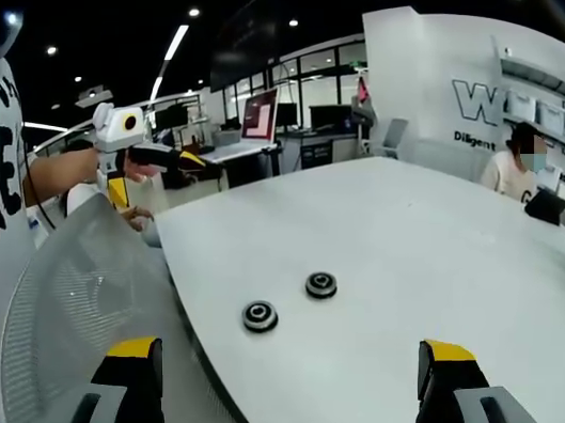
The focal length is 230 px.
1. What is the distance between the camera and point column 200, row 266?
Point column 200, row 266 sits about 14.2 in away.
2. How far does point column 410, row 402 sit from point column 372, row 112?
They're about 104.2 in apart.
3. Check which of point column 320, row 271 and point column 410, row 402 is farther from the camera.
point column 320, row 271
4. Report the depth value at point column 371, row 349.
That's 7.8 in.
